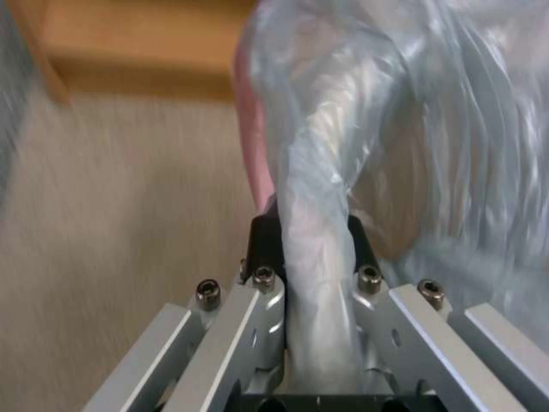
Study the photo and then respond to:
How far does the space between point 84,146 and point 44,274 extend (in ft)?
0.429

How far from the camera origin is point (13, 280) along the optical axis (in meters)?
0.296

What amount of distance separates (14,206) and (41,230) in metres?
0.039

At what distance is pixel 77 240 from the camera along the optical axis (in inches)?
12.82

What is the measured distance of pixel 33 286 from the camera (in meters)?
0.299

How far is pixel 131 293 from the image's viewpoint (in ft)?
1.056

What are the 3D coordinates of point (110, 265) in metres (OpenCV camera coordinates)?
(-0.194, 0.052, 0.326)

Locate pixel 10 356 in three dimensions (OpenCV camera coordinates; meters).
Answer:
(-0.263, 0.111, 0.274)

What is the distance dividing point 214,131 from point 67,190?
19.8 cm

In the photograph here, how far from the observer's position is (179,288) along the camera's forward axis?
13.25 inches

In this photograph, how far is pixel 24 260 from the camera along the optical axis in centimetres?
30.5

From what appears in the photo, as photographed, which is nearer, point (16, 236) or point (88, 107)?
point (16, 236)

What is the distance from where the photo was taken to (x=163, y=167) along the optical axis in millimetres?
383

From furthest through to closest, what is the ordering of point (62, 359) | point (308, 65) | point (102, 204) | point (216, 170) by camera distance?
point (216, 170)
point (102, 204)
point (62, 359)
point (308, 65)

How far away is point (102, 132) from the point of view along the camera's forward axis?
0.377 m

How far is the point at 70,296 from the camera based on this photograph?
0.305m

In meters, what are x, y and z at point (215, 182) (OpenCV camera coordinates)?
(-0.085, -0.026, 0.399)

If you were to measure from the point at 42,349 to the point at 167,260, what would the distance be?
136 millimetres

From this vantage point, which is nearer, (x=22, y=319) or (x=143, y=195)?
(x=22, y=319)

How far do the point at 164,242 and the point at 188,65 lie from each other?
186mm

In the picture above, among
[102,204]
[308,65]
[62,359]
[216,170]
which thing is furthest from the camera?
[216,170]

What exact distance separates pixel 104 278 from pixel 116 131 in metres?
0.155

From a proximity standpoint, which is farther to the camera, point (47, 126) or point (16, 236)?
point (47, 126)
